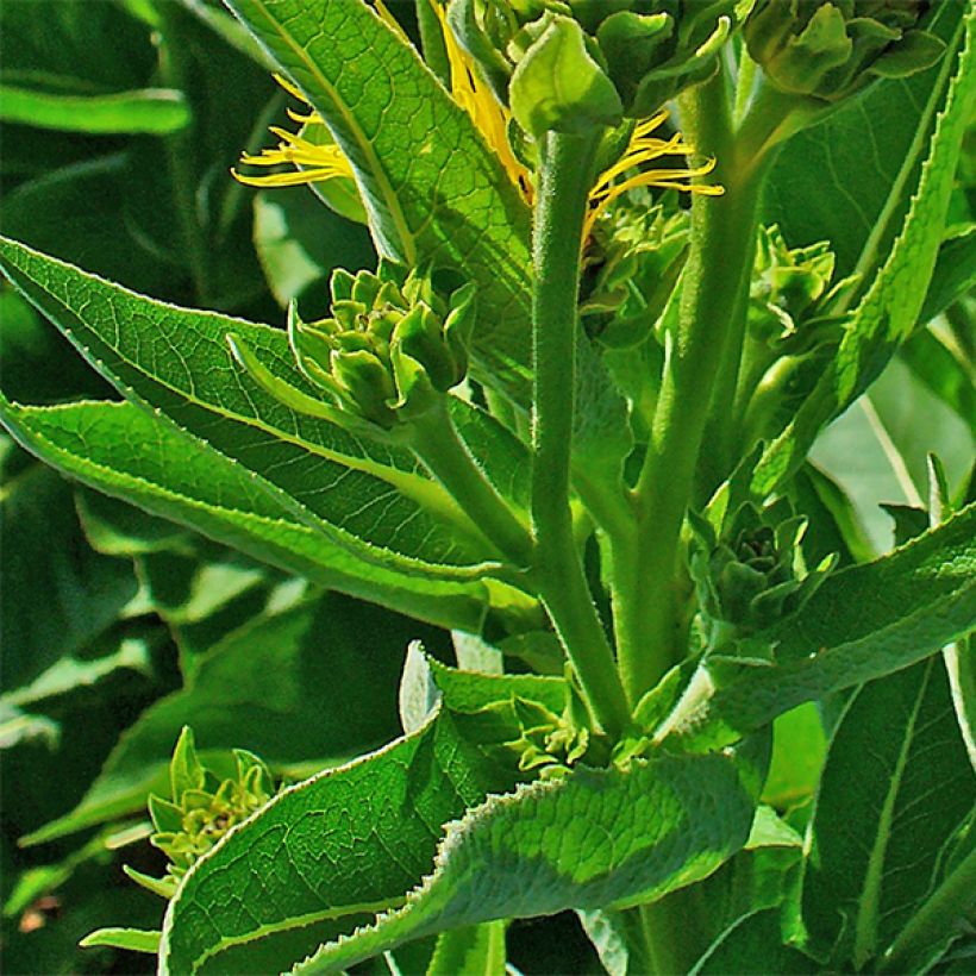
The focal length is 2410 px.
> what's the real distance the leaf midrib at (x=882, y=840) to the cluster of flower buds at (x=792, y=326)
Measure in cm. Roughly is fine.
13 cm
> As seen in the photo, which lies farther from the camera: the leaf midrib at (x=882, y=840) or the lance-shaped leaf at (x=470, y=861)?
the leaf midrib
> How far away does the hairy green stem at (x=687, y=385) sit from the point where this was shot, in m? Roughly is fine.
0.47 m
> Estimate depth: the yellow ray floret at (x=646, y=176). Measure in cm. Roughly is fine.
45 cm
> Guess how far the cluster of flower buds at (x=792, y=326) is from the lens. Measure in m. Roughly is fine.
0.50 m
